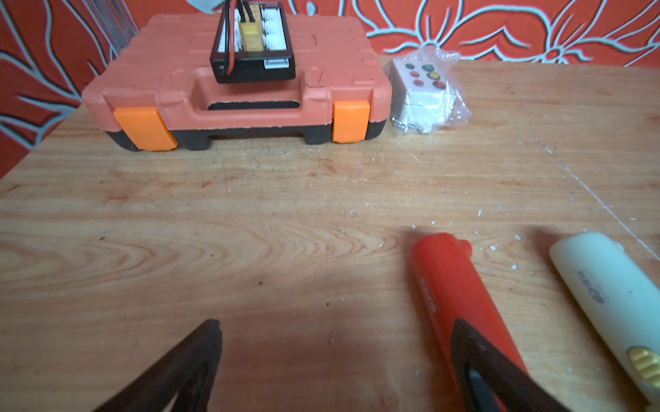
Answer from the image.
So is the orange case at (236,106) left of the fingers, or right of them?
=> left
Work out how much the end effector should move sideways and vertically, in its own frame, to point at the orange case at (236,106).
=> left 9.3 centimeters, up 6.2 centimeters
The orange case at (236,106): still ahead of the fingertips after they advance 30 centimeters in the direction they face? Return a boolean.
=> false
